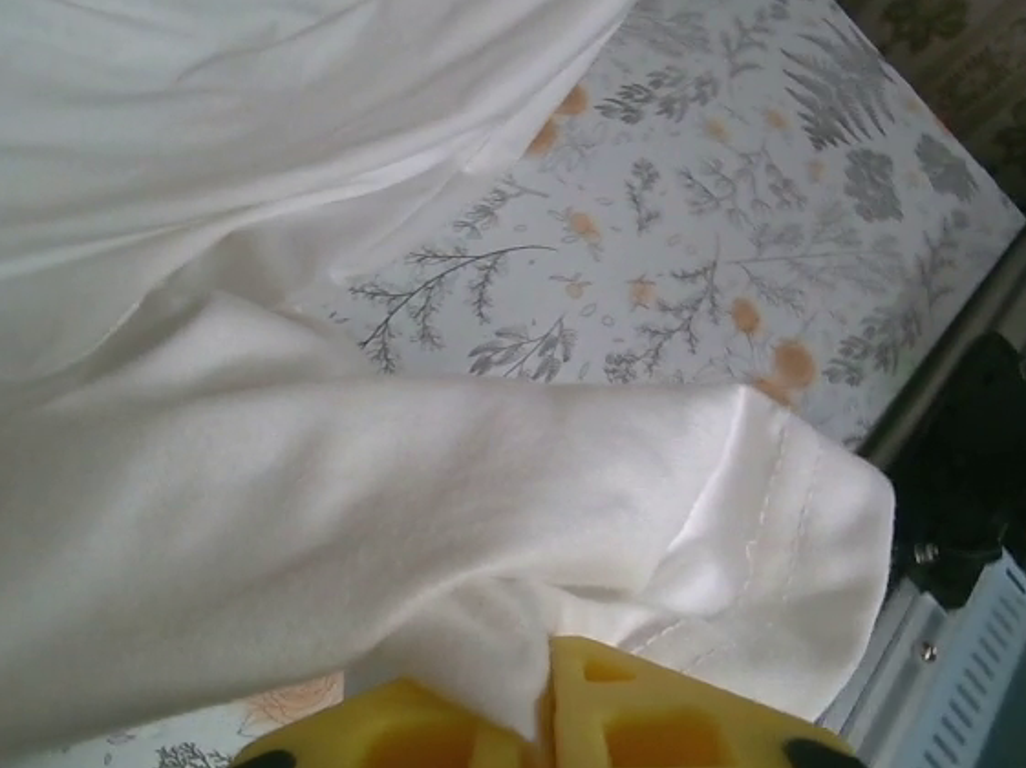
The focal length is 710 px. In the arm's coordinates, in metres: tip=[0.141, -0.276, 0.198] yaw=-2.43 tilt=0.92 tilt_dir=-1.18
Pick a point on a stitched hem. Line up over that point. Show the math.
Stitched hem: pixel (767, 498)
Spot straight below the gripper: (338, 697)
Error right in the picture ≈ 0.045 m
Error up in the picture ≈ 0.028 m
Picture right, in the arm's axes = (cos(yaw), sin(yaw)) = (cos(-2.43), sin(-2.43)) = (-0.757, -0.653)
Picture up, in the arm's axes = (-sin(yaw), cos(yaw)) = (0.653, -0.757)
Move = error right × picture right + error up × picture up = 0.045 × (-0.757, -0.653) + 0.028 × (0.653, -0.757) = (-0.016, -0.051) m
Goal = tip + move = (0.141, -0.276) + (-0.016, -0.051) = (0.125, -0.327) m
Length of the move = √((-0.016)² + (-0.051)²) = 0.053 m
Lined up to begin with (within 0.02 m)? 0.053 ≥ 0.02, so no
